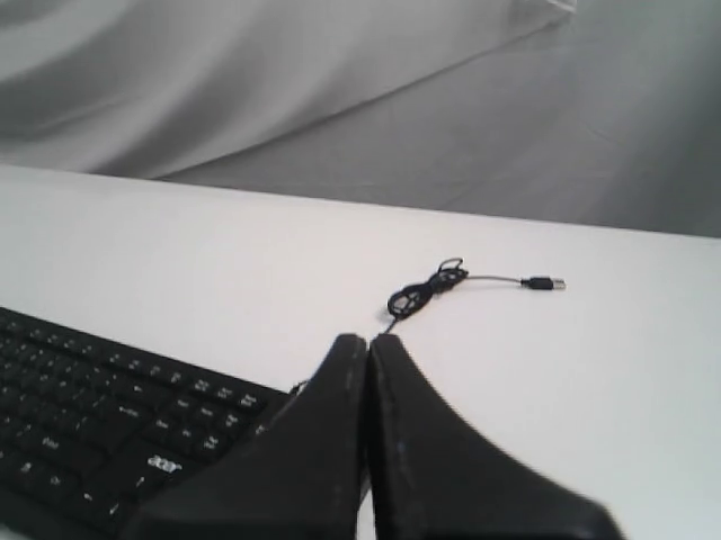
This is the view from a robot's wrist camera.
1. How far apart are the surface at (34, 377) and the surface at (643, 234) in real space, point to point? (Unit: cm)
59.7 centimetres
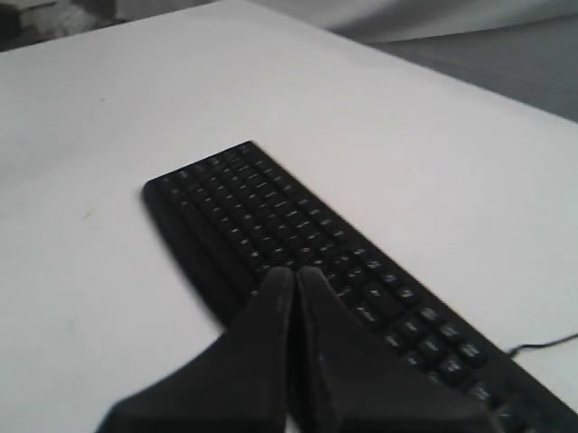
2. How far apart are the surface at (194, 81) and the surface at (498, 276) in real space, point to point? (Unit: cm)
52.1 centimetres
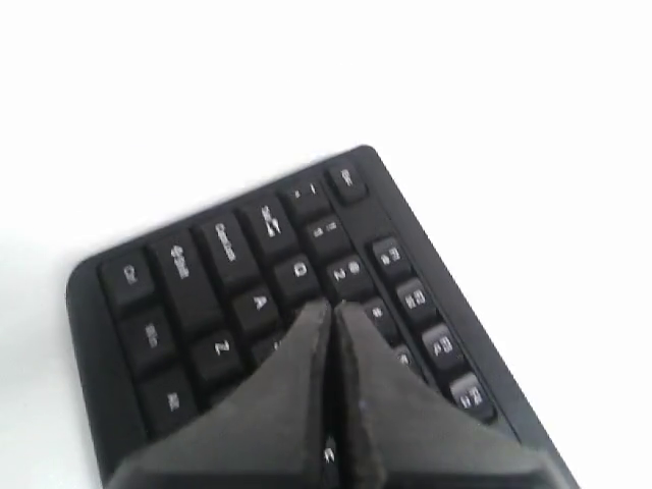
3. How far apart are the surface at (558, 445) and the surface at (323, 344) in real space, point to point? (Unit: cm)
15.1 centimetres
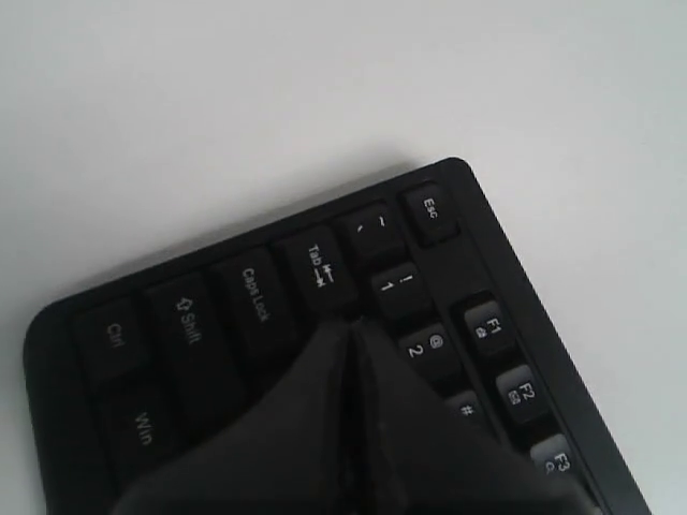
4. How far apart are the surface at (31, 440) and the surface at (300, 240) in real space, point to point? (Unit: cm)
9.0 centimetres
